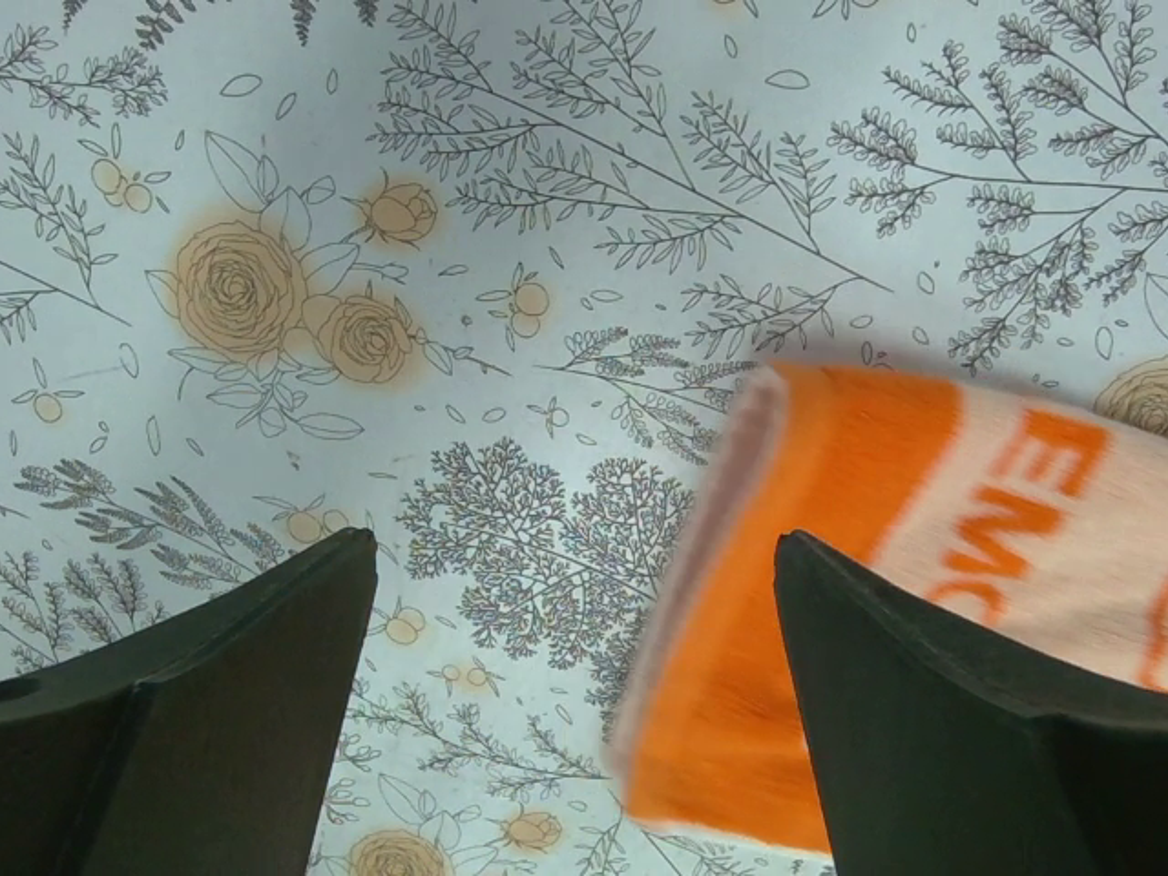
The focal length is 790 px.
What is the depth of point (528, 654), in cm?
26.7
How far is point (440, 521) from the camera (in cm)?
25.4
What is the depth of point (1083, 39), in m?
0.206
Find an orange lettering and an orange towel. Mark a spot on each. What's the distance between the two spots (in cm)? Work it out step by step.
Orange lettering: at (1070, 437), depth ≈ 22.4 cm
Orange towel: at (1150, 557), depth ≈ 23.3 cm
Gap in the image plane ≈ 4.7 cm
Depth gap = 23.3 - 22.4 = 0.9 cm
Distance = √(gap in the image plane² + depth gap²) = √(4.7² + 0.9²) = 4.8 cm
